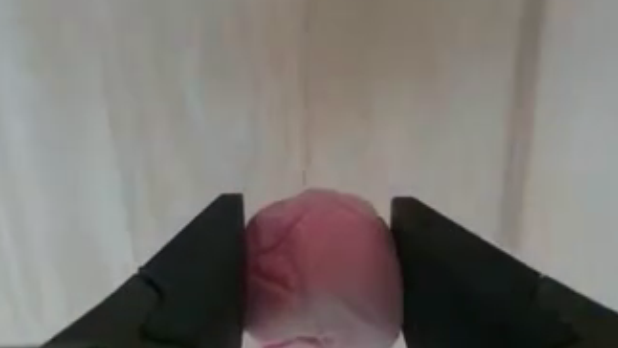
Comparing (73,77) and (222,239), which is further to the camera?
(73,77)

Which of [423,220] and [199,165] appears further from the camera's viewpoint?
[199,165]

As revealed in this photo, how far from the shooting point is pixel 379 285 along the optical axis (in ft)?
0.31

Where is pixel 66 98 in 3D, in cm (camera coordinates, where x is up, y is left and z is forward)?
(1.8, 5.8, 14.4)

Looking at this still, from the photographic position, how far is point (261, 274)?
95mm

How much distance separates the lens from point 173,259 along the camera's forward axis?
0.08 metres

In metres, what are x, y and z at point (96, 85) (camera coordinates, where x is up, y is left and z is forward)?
(0.021, 0.051, 0.143)

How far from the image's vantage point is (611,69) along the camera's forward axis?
14.3 cm

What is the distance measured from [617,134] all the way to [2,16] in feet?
0.48

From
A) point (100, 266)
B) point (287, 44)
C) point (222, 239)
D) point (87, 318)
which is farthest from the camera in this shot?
point (100, 266)

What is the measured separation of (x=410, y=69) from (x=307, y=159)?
0.03m

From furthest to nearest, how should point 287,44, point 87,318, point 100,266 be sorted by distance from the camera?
point 100,266 → point 287,44 → point 87,318

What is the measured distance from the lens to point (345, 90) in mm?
145

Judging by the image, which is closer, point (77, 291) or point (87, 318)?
point (87, 318)

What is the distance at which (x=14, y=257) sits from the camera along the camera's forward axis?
6.47 inches

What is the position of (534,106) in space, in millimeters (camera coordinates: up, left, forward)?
(16, -52, 147)

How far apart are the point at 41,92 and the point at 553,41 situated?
120mm

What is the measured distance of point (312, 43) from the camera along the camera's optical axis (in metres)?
0.14

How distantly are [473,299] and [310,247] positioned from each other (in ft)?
0.09

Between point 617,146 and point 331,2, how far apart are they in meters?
0.08

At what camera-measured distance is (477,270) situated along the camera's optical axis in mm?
79

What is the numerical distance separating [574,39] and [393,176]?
0.05 metres

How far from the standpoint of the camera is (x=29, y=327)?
175mm
